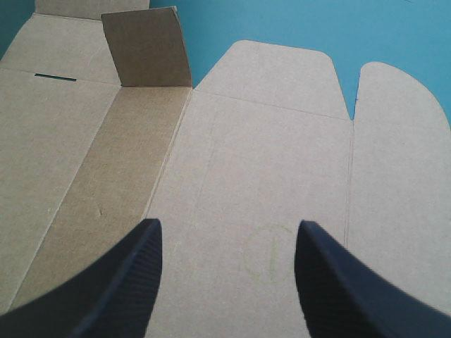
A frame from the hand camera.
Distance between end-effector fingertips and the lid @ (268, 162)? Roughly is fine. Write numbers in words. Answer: twenty-five centimetres
